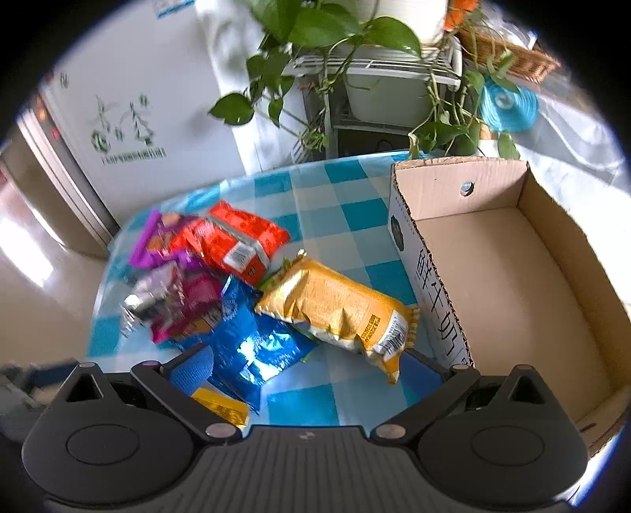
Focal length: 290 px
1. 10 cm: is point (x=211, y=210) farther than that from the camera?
yes
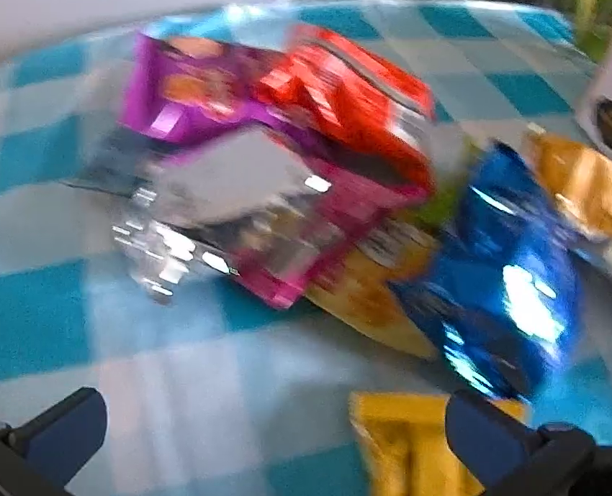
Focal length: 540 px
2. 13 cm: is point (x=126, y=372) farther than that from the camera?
yes
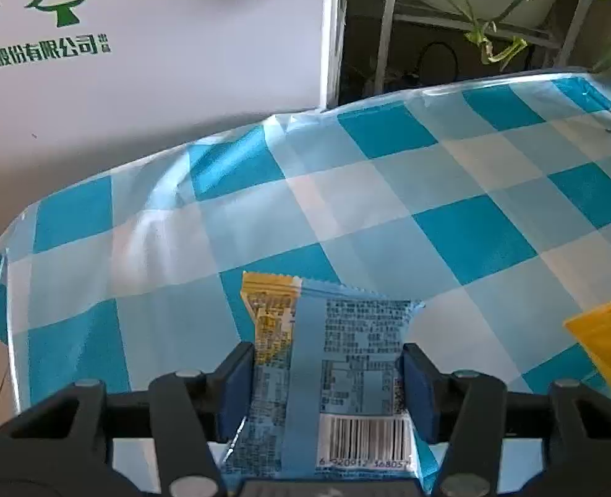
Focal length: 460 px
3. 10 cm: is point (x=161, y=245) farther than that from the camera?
yes
